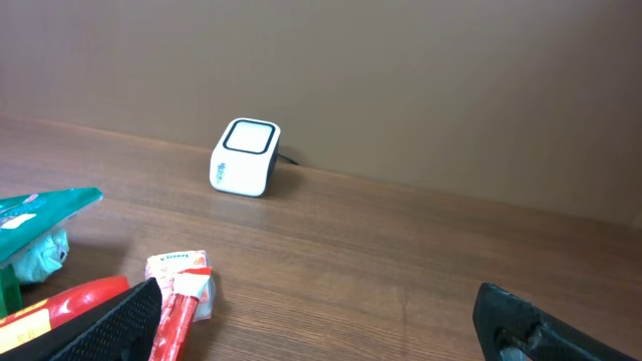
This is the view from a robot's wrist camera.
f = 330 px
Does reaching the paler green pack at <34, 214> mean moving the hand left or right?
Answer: Left
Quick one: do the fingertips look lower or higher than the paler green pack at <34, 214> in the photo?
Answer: Lower
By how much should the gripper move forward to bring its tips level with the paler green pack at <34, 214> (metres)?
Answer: 0.173 metres
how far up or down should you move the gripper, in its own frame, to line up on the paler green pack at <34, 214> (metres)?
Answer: 0.075 metres down
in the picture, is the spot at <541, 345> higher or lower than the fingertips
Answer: Lower
